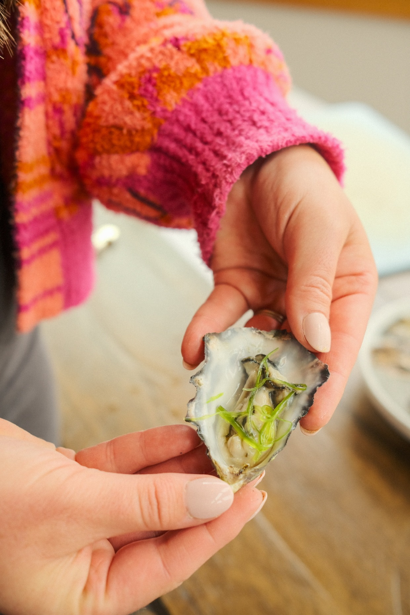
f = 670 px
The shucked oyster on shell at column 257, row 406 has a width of 4.9 centimeters.
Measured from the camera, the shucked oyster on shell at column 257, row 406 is 28.5 centimeters away.
